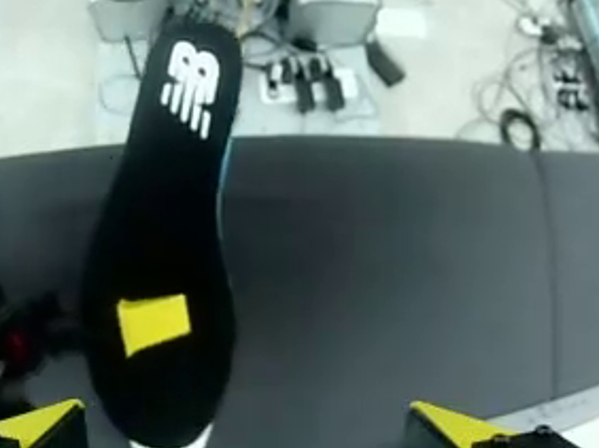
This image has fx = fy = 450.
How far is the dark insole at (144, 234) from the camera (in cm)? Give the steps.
True size ≈ 6.9 cm
Edges: (93, 233), (219, 236)
Size in the image = √((219 − 93)² + (236 − 233)²) = 126 px
Distance from the camera = focal length × true size ÷ size in the image = 450 × 6.9 ÷ 126 = 24.6 cm
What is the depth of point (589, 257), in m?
0.532
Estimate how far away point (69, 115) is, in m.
1.278
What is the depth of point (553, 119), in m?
1.380
